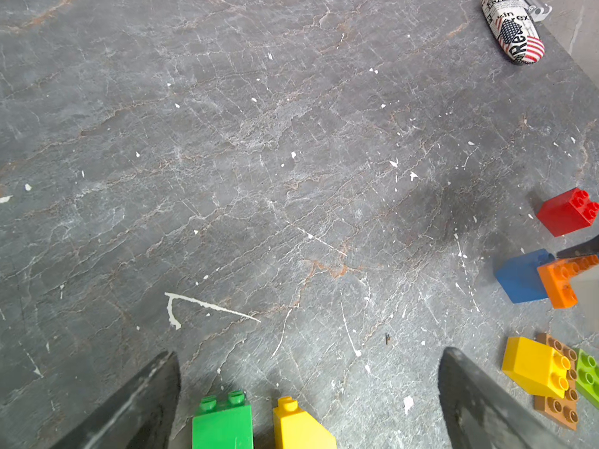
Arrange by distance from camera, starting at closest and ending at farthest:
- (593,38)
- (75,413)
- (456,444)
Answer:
(456,444) < (75,413) < (593,38)

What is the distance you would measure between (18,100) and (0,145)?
0.129 ft

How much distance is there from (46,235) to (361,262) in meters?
0.23

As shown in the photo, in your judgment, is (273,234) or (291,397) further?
(273,234)

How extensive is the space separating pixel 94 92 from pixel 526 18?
60.4 cm

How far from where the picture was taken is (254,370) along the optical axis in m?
0.20

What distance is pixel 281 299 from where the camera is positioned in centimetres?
22.5

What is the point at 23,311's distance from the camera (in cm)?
18.5

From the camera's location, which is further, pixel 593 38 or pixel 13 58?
pixel 593 38

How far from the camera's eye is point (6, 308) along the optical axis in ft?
0.60

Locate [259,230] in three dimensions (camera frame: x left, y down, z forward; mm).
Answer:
(32, 4, 239)

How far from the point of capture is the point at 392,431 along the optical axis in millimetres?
213

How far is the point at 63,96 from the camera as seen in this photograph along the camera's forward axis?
237 millimetres

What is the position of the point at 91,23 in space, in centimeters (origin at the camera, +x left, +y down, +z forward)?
(19.6, -17.8, 26.8)

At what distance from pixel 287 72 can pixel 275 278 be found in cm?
21.2

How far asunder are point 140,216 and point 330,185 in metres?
0.16

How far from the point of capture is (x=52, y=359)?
18.1 centimetres

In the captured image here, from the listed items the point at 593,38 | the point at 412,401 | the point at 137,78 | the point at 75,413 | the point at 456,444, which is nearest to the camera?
the point at 456,444

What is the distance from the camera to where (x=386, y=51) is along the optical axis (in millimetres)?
368

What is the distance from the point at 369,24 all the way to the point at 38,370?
0.47 meters

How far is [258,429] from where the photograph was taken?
194 millimetres

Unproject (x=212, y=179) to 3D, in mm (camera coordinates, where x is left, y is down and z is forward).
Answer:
(73, -37, 245)
